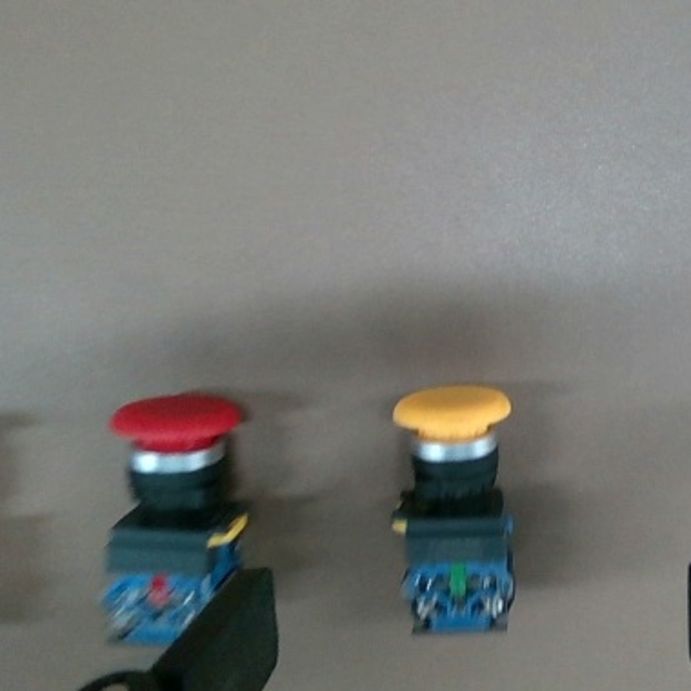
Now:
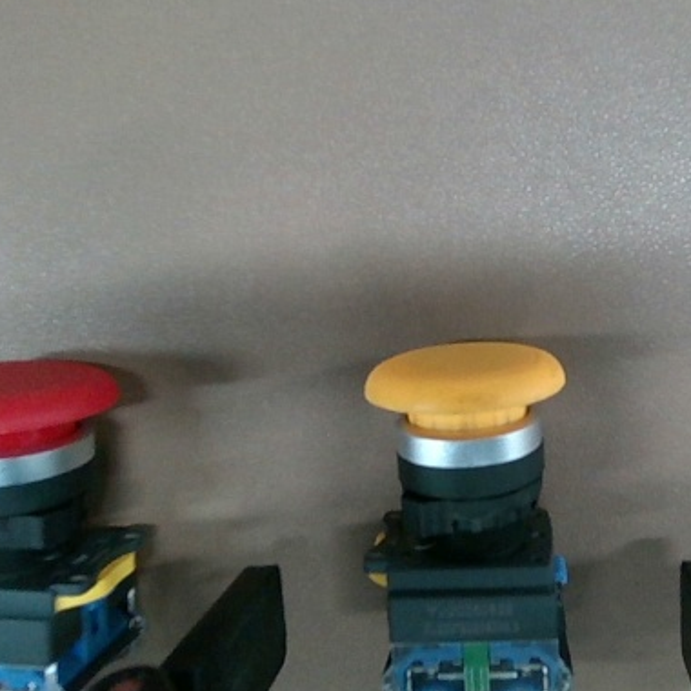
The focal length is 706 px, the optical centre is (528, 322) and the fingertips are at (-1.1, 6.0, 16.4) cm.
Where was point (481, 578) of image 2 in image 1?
[460, 526]
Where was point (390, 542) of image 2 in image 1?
[406, 506]
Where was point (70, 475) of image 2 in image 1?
[212, 467]
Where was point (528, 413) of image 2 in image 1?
[489, 429]
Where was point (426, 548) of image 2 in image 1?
[428, 508]
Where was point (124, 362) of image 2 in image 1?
[238, 394]
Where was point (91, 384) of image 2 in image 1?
[224, 410]
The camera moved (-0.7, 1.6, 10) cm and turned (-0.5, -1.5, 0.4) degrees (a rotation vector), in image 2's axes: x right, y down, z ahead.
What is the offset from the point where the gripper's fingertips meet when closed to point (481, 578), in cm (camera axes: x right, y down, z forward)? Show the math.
Same point in image 1: (460, 526)
Lens distortion: small
With the camera's turn undone = (460, 526) rotated by (0.5, 1.5, -0.4) degrees = (480, 519)
Shift in y = 519 - 578 = -59 px
Pixels from centre = 519 - 322 = 197 px
Depth = (focal length * move down - pixels from centre * move ahead) / shift = (706 * 1.6 - 197 * 10) / (-59) = (1129.6 - 1970) / (-59) = -840.4 / (-59) = 14.2 cm
Right of the camera = (x - centre x) * depth / focal length = (481 - 528) * 14.2 / 706 = -0.9 cm
Down from the camera = (y - centre y) * depth / focal length = (578 - 322) * 14.2 / 706 = 5.1 cm
From the fingertips = (right, down, depth) - fingertips = (-0.9, 5.1, 14.2) - (-1.1, 6.0, 16.4) = (0.2, -0.9, -2.2) cm
Would closing now pinch that exact spot? maybe
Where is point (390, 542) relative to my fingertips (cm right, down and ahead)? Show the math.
Same point in image 1: (406, 506)
Lens distortion: small
With the camera's turn undone = (406, 506) rotated by (0.5, 1.5, -0.4) degrees = (426, 499)
Shift in y = 499 - 542 = -43 px
Pixels from centre = 499 - 322 = 177 px
Depth = (focal length * move down - pixels from centre * move ahead) / shift = (706 * 1.6 - 177 * 10) / (-43) = (1129.6 - 1770) / (-43) = -640.4 / (-43) = 14.9 cm
Right of the camera = (x - centre x) * depth / focal length = (390 - 528) * 14.9 / 706 = -2.9 cm
Down from the camera = (y - centre y) * depth / focal length = (542 - 322) * 14.9 / 706 = 4.6 cm
From the fingertips = (right, down, depth) - fingertips = (-2.9, 4.6, 14.9) - (-1.1, 6.0, 16.4) = (-1.8, -1.4, -1.5) cm
Would closing now pinch that exact spot? maybe
